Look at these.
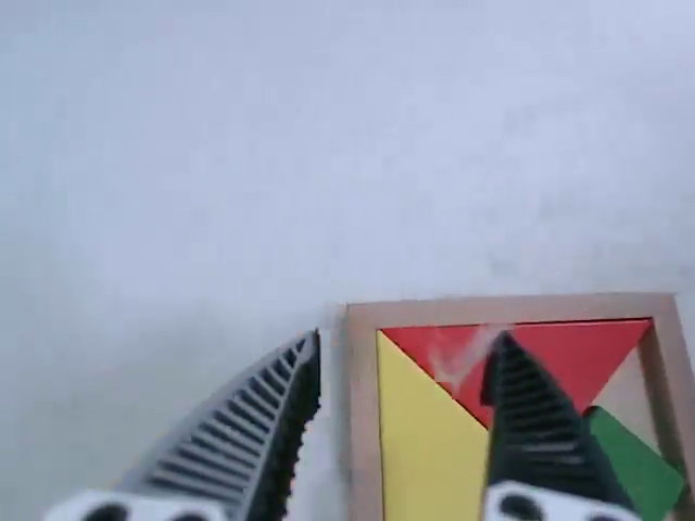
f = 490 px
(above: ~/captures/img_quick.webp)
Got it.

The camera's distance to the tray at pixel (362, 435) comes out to 0.16 m.
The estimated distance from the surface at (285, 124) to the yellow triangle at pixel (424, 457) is 0.14 m.
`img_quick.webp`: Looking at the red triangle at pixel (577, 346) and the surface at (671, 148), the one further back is the surface at (671, 148).
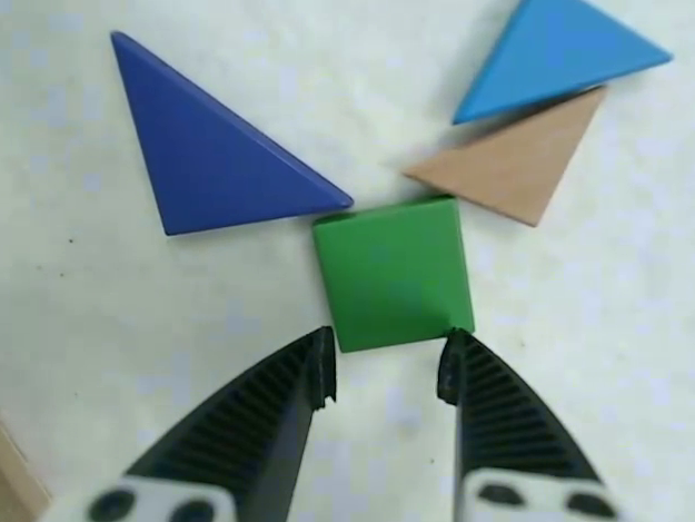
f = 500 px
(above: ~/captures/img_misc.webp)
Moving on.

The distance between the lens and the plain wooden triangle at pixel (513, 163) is 0.11 m.
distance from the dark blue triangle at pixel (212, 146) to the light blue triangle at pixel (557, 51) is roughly 0.08 m
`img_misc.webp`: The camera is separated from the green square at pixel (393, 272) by 0.12 m.
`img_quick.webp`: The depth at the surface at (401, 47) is 0.22 m.
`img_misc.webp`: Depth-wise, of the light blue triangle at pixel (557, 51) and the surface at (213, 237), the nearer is the light blue triangle at pixel (557, 51).
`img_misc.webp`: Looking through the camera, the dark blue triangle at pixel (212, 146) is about 0.12 m away.
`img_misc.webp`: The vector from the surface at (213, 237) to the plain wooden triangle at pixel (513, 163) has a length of 0.08 m.
